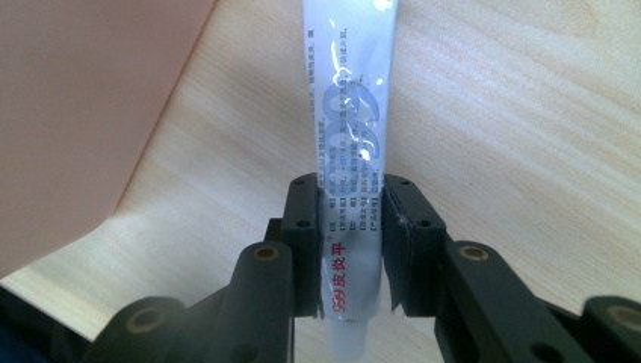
Q: How far from the camera would you say pixel (525, 71) is?
a. 8.2 centimeters b. 11.7 centimeters c. 23.8 centimeters d. 16.7 centimeters
A: b.
Q: Distance from camera to pixel (219, 159) minus distance to pixel (157, 32): what is it?
a. 5.2 centimeters b. 3.6 centimeters c. 1.7 centimeters d. 2.5 centimeters
A: b.
Q: quick check: pixel (233, 109) or the white ointment tube at (349, 152) closer to cam?
a. the white ointment tube at (349, 152) b. pixel (233, 109)
A: a.
